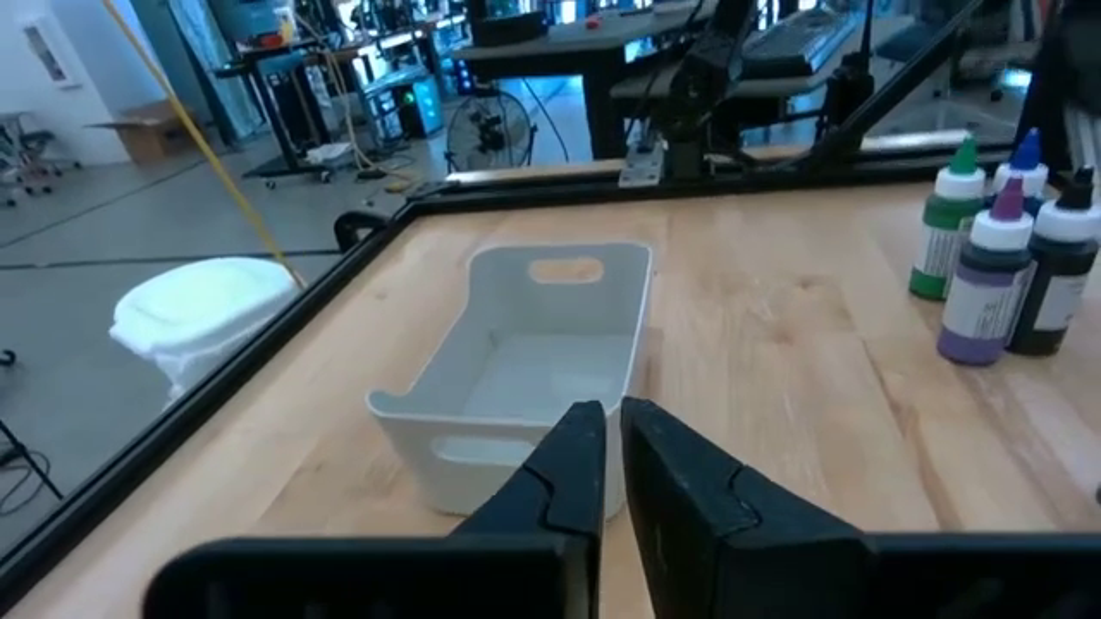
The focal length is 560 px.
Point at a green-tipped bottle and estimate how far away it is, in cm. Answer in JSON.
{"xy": [953, 205], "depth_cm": 38.2}
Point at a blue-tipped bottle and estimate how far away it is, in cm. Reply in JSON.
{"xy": [1022, 169], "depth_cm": 36.0}
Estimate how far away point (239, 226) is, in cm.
346.4
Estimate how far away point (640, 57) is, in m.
1.133
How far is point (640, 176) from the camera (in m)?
0.741
